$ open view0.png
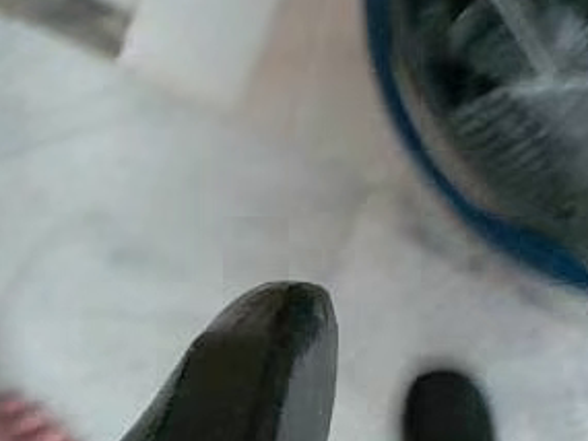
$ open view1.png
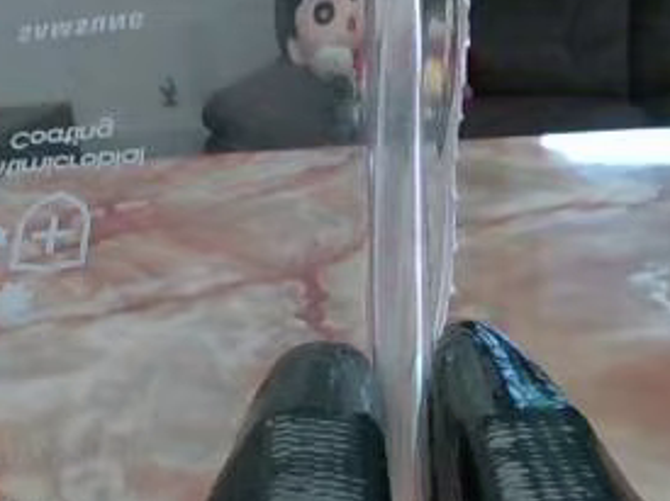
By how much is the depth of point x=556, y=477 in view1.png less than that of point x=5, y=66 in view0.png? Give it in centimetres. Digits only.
66.7
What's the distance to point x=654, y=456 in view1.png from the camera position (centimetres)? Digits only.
36.5
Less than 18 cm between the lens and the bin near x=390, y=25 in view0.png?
no
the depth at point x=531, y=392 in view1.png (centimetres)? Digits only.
8.3
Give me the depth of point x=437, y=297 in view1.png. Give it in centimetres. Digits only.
10.9
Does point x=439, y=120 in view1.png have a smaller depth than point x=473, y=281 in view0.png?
yes
